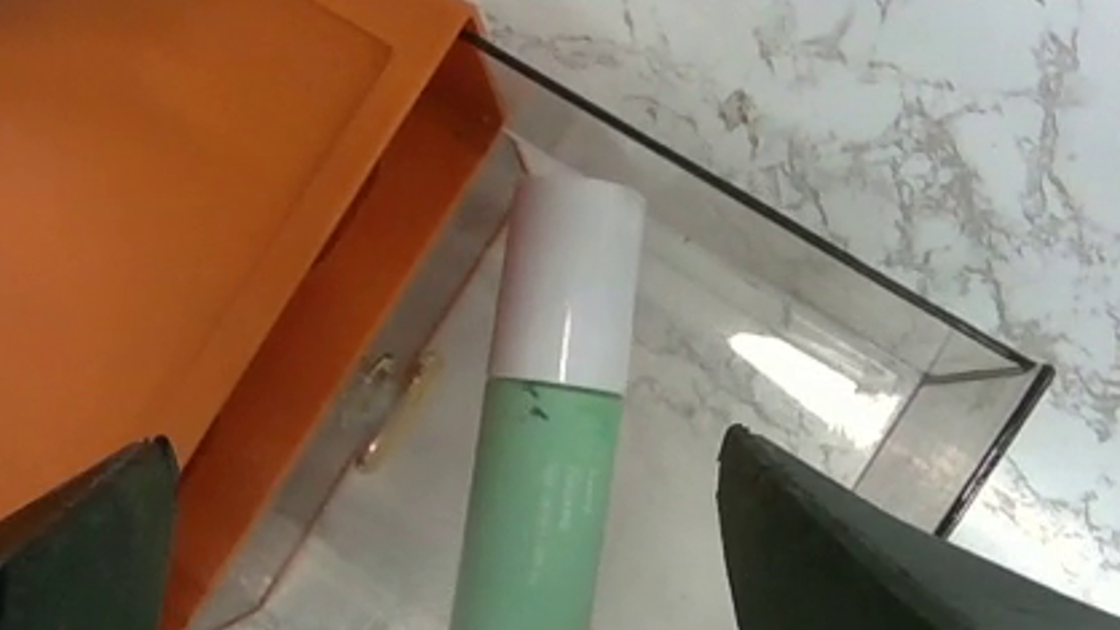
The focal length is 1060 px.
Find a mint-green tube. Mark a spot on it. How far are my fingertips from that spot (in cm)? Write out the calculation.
Where the fingertips would meet: pixel (445, 463), depth ≈ 14.9 cm
Mint-green tube: pixel (545, 435), depth ≈ 22.3 cm
Forward = object depth − fingertip depth = 22.3 − 14.9 = 7.4 cm
Right of the fingertips ≈ 2.0 cm
Down from the fingertips ≈ 0.3 cm
Straight-line distance = √(forward² + right² + down²) = √(7.4² + 2.0² + 0.3²) = 7.7 cm
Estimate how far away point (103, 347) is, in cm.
20.1
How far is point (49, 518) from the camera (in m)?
0.110
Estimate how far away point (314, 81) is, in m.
0.198
